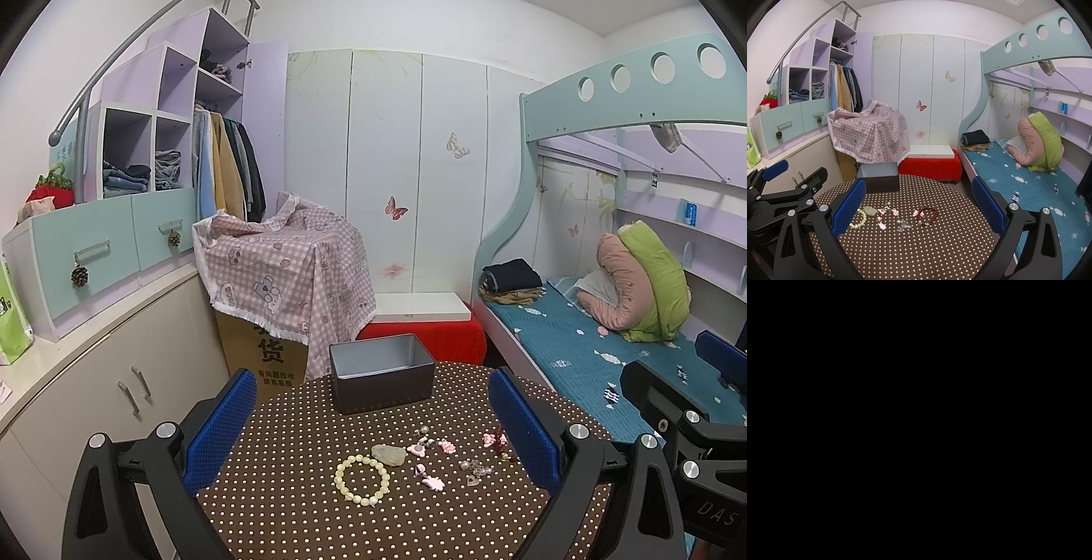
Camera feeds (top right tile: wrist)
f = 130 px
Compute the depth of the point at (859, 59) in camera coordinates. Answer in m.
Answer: 1.320
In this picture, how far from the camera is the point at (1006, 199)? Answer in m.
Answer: 0.686
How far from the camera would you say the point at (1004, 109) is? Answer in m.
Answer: 1.515
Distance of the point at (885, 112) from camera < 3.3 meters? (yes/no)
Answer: yes
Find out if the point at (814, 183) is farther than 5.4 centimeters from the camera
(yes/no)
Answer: yes
